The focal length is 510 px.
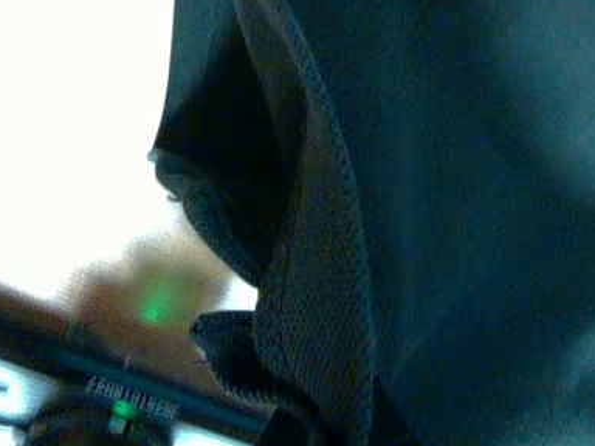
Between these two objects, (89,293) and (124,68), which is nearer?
(124,68)

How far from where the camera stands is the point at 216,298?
246 mm

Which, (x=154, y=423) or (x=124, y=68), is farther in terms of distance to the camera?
(x=154, y=423)

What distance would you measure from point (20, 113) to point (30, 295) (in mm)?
87

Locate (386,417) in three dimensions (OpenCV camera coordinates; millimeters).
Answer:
(14, 29, 75)

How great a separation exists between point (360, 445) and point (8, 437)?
207 millimetres

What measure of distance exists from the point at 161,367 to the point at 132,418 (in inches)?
1.26

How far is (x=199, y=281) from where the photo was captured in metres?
0.24

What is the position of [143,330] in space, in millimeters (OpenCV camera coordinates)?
(-75, 53, 253)

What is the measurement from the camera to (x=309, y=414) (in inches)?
3.22

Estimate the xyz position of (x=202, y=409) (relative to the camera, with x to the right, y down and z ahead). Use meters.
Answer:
(-0.048, 0.096, 0.263)

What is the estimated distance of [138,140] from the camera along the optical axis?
0.671ft

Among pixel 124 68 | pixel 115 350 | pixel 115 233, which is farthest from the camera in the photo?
pixel 115 350

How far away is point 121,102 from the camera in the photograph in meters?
0.20

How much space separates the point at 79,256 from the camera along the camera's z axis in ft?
0.75

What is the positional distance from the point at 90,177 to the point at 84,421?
4.28 inches

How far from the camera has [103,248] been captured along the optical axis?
0.23 meters

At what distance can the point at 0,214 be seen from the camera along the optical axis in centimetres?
21.7

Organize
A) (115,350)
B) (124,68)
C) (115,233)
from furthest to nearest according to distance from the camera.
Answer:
(115,350), (115,233), (124,68)

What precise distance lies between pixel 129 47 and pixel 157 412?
6.44 inches

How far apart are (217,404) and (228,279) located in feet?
0.26

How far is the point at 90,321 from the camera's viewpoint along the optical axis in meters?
0.25
